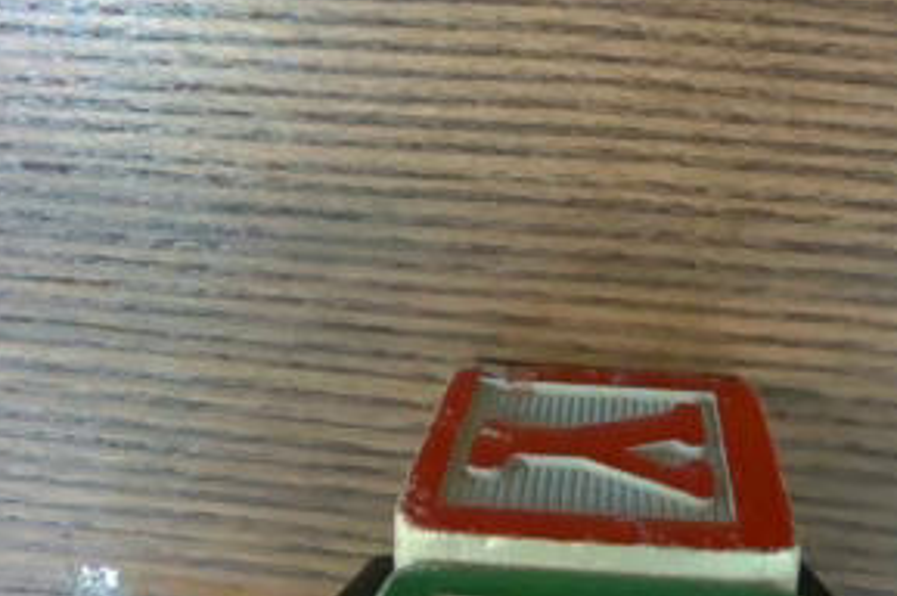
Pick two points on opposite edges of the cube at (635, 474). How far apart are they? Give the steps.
Actual size ≈ 2.9 cm
Edge pixels: (418, 460), (780, 484)
Apparent size = √((780 - 418)² + (484 - 460)²) = 363 px
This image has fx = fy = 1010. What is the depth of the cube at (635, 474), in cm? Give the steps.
Distance from the camera = focal length × actual size / apparent size = 1010 × 2.9 / 363 = 8.1 cm
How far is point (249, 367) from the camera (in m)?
0.105
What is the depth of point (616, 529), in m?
0.072
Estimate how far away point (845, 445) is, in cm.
10.3
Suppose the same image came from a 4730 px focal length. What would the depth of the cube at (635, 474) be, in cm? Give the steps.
Distance from the camera = focal length × actual size / apparent size = 4730 × 2.9 / 363 = 37.8 cm
